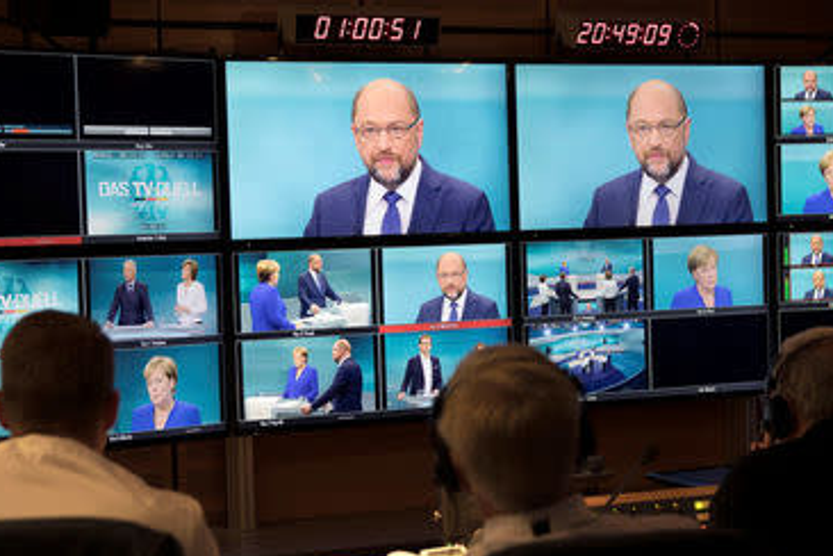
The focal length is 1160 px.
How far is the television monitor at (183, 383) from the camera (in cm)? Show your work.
Edge pixels: (116, 386), (220, 386)
True size ≈ 31.7 cm
Size in the image = 220 - 116 = 104 px
Depth = focal length · true size / size in the image = 1160 · 31.7 / 104 = 353.6 cm
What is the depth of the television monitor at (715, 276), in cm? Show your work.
Edge pixels: (652, 273), (763, 269)
True size ≈ 38.9 cm
Size in the image = √((763 - 652)² + (273 - 269)²) = 111 px
Depth = focal length · true size / size in the image = 1160 · 38.9 / 111 = 406.5 cm
